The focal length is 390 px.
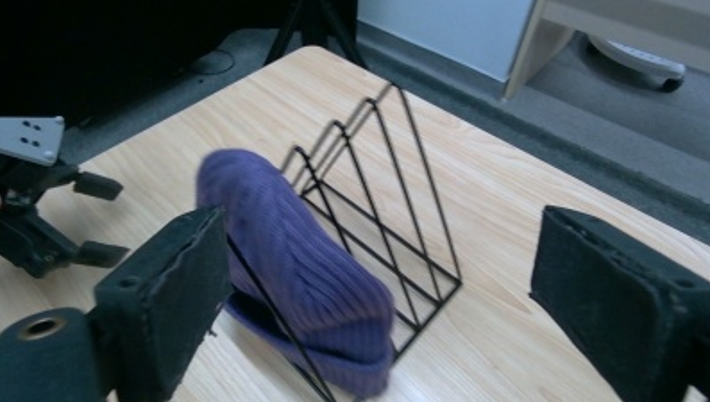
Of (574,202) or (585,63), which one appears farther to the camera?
(585,63)

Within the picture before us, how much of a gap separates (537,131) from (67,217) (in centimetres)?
137.6

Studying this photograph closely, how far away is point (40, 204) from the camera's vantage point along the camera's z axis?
0.426 meters

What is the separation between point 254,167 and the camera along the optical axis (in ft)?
0.697

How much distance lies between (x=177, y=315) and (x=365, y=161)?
40.4 centimetres

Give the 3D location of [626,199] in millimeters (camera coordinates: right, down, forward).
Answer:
(821, -5, 1181)

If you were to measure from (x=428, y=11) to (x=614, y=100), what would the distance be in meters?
0.777

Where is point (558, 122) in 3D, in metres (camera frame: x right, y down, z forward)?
(0.727, -0.281, 1.392)

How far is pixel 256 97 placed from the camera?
0.547m

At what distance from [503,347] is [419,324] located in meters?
0.072

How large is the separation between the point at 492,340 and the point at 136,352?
32.5cm

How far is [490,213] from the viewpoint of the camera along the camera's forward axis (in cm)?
41.7

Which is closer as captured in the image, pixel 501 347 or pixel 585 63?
pixel 501 347

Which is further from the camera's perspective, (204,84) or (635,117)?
(204,84)

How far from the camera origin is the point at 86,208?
423mm

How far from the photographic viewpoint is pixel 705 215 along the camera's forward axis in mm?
1145

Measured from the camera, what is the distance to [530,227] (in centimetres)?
40.6

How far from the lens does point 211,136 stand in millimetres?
496

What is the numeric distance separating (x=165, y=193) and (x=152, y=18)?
1267 mm

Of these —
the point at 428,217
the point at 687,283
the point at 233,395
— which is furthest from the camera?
the point at 428,217

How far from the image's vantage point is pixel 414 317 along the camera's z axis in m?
0.325

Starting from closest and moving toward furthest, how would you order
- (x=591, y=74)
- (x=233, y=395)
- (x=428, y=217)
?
1. (x=233, y=395)
2. (x=428, y=217)
3. (x=591, y=74)

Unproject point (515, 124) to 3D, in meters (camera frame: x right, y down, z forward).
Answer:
(0.576, -0.276, 1.398)
